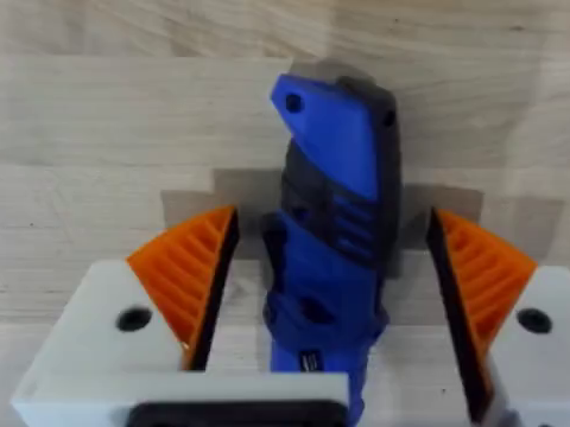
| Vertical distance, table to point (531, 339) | 118 mm |
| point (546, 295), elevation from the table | 106 mm |
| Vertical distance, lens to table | 176 mm |
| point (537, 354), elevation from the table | 121 mm |
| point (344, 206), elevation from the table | 37 mm |
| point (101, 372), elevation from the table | 102 mm |
